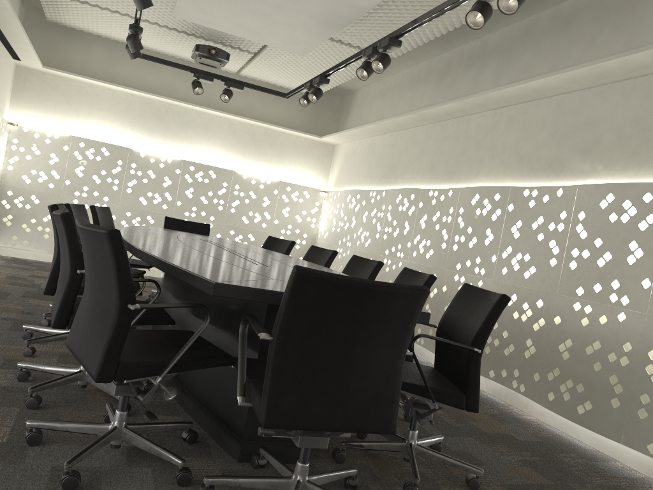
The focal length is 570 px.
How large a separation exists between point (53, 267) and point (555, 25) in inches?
136

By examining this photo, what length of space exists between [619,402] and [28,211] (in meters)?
5.72

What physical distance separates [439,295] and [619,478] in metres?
2.02

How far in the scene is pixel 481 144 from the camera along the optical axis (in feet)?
14.3

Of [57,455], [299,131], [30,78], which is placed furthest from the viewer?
[299,131]

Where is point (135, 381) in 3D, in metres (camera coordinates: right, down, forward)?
(-0.63, 0.45, 1.86)

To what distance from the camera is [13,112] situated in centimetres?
601

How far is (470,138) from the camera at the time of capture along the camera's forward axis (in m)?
4.52

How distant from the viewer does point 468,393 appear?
2057 millimetres

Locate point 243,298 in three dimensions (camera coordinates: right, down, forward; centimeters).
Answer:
(-24, 16, 166)

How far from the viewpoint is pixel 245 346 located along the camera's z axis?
5.73 feet

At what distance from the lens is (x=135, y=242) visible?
8.45 feet

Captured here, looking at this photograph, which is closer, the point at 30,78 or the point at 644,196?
the point at 644,196

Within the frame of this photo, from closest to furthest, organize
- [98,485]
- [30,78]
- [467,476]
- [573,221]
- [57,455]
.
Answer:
1. [98,485]
2. [57,455]
3. [467,476]
4. [573,221]
5. [30,78]

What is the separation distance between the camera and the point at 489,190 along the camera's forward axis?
4044mm

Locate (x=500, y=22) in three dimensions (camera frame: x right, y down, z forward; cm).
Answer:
(131, -168, 426)

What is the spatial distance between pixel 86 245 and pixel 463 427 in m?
2.10

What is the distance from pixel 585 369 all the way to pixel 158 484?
231 centimetres

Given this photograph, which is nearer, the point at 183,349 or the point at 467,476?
the point at 183,349

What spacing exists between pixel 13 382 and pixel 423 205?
3.44 metres

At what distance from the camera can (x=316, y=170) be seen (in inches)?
286

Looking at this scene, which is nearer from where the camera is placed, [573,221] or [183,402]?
[183,402]

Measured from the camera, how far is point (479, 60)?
15.1 feet
